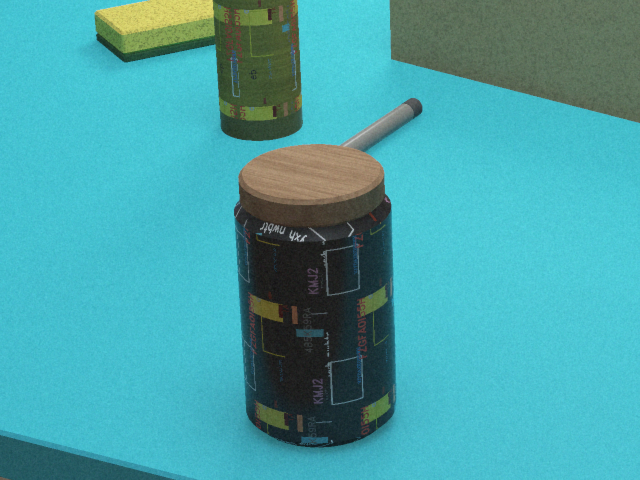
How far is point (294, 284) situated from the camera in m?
1.042

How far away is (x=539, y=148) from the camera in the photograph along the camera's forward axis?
1426 mm

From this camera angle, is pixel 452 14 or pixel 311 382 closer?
pixel 311 382

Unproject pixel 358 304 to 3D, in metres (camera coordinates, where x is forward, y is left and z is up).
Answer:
(1.053, -0.019, -0.032)

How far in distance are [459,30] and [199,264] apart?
34.6cm

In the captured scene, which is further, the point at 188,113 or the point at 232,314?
the point at 188,113

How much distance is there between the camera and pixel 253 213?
3.422 ft

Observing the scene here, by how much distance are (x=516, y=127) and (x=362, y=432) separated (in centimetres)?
43.0

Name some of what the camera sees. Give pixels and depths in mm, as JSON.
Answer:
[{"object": "marker", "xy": [385, 125], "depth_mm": 1443}, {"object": "sponge", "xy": [155, 28], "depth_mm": 1603}]

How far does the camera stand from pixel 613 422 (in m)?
1.099

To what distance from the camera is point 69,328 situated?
121.7 centimetres

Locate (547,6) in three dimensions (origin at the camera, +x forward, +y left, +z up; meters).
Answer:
(1.475, -0.157, 0.161)

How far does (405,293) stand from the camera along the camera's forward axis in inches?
48.82

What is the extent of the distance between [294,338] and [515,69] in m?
0.511

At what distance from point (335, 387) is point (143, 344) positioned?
168 millimetres

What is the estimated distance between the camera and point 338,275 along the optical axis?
1.041 m

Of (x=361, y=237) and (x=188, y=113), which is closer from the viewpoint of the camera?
(x=361, y=237)

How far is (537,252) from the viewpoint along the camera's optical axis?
50.49 inches
